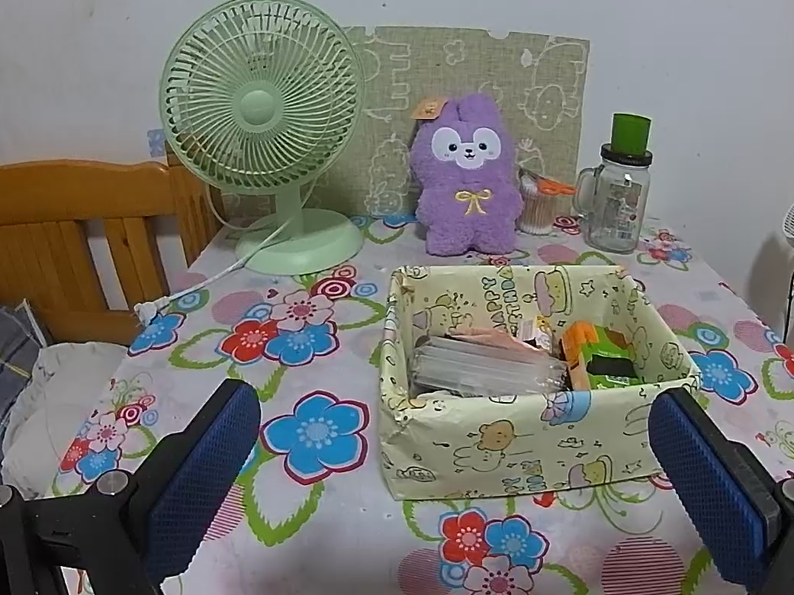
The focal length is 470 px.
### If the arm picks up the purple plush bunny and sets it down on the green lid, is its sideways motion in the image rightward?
yes

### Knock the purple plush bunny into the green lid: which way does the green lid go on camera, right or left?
right

